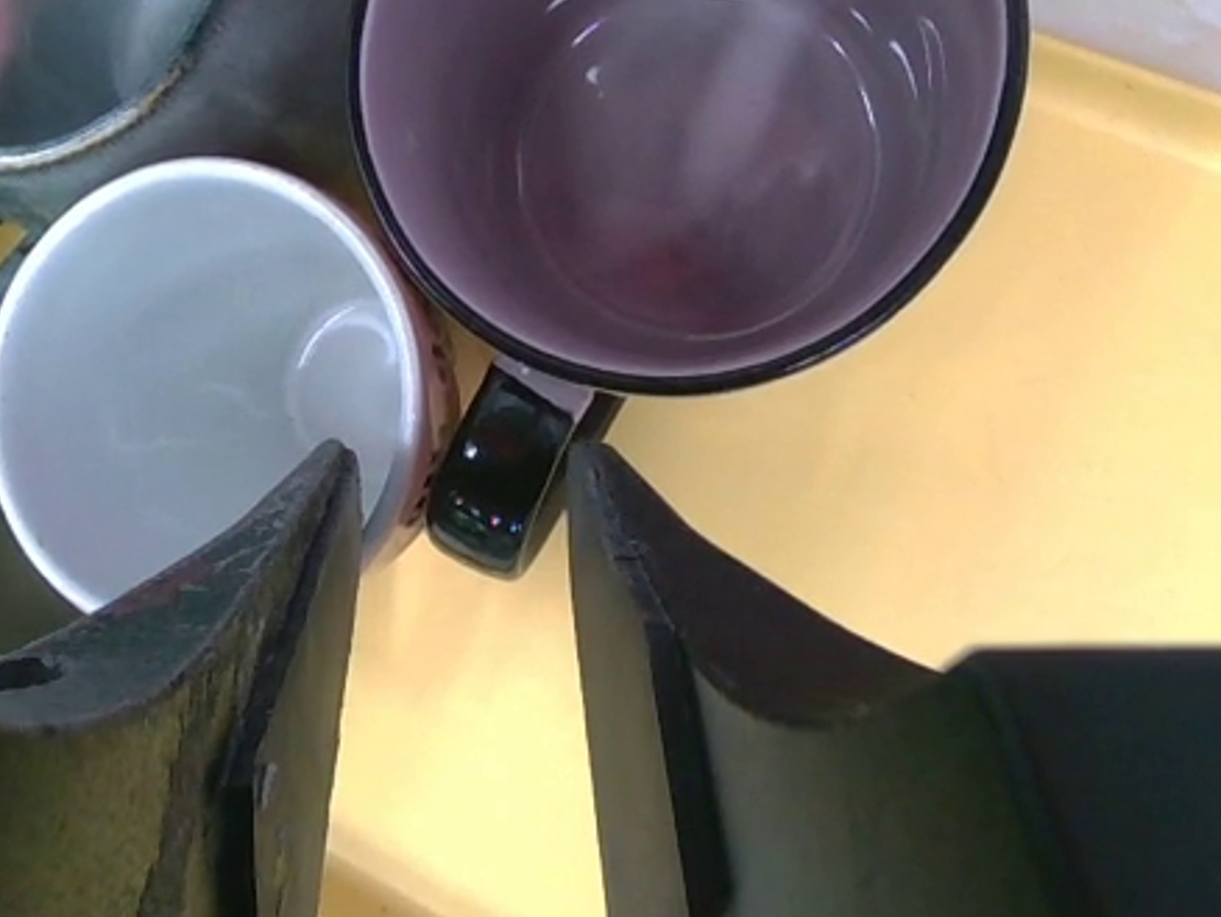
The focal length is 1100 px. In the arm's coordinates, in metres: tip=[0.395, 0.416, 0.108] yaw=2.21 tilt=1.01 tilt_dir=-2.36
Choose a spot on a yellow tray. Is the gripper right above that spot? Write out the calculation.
Yellow tray: at (1113, 436)
Where the gripper would land: (479, 466)
Offset right in the image ≈ 0.106 m
Offset up in the image ≈ 0.005 m
Image right, in the arm's axes = (cos(yaw), sin(yaw)) = (cos(2.21), sin(2.21)) = (-0.597, 0.803)
Image up, in the arm's axes = (-sin(yaw), cos(yaw)) = (-0.803, -0.597)
Move = offset right × image right + offset up × image up = 0.106 × (-0.597, 0.803) + 0.005 × (-0.803, -0.597) = (-0.067, 0.082) m
Goal = tip + move = (0.395, 0.416) + (-0.067, 0.082) = (0.328, 0.498) m
Distance to move = √((-0.067)² + 0.082²) = 0.106 m
Lined up (within 0.02 m)? 0.106 ≥ 0.02, so no
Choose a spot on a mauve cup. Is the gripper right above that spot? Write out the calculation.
Mauve cup: at (692, 18)
Where the gripper would land: (479, 466)
Offset right in the image ≈ 0.028 m
Offset up in the image ≈ 0.089 m
Image right, in the arm's axes = (cos(yaw), sin(yaw)) = (cos(2.21), sin(2.21)) = (-0.597, 0.803)
Image up, in the arm's axes = (-sin(yaw), cos(yaw)) = (-0.803, -0.597)
Move = offset right × image right + offset up × image up = 0.028 × (-0.597, 0.803) + 0.089 × (-0.803, -0.597) = (-0.088, -0.031) m
Goal = tip + move = (0.395, 0.416) + (-0.088, -0.031) = (0.307, 0.385) m
Distance to move = √((-0.088)² + (-0.031)²) = 0.093 m
Lined up (within 0.02 m)? 0.093 ≥ 0.02, so no
